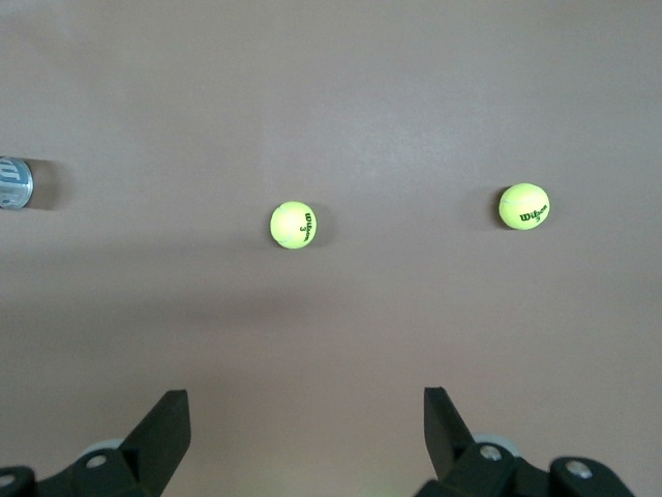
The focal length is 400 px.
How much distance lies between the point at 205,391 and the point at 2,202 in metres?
0.405

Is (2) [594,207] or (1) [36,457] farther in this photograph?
(1) [36,457]

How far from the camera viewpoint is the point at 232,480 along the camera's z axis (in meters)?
0.687

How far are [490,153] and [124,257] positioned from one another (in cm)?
59.0

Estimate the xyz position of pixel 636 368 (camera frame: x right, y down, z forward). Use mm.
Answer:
(508, 197, 664)

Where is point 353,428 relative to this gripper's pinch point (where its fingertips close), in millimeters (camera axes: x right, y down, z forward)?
(44, 241, 510)

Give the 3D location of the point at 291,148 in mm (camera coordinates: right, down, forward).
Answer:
(-64, -153, 604)

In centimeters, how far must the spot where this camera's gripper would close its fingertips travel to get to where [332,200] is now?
47.3

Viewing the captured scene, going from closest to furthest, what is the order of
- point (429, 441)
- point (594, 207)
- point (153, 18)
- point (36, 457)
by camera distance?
1. point (429, 441)
2. point (153, 18)
3. point (594, 207)
4. point (36, 457)

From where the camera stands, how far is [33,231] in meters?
0.615

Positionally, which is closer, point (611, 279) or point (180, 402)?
point (180, 402)

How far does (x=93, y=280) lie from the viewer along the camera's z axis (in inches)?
24.76

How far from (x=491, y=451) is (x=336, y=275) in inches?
20.93

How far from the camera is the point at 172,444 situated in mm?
135

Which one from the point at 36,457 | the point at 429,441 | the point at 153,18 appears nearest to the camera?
the point at 429,441

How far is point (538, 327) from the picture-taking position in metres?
0.651

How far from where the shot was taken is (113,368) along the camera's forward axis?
65.1 cm

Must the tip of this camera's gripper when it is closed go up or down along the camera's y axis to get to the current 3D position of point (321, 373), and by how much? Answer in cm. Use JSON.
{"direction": "down", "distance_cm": 14.3}

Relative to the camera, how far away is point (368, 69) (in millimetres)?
588

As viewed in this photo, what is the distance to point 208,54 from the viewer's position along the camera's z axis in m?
0.581

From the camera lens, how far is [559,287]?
642 mm

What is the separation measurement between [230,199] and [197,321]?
0.204 m

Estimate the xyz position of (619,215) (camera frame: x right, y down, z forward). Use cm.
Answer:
(45.0, -5.4, 62.5)

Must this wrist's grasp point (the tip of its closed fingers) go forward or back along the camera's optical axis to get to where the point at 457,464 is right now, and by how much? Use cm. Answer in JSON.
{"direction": "back", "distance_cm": 6.0}

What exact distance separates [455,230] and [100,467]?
1.929 ft

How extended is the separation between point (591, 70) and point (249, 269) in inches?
23.53
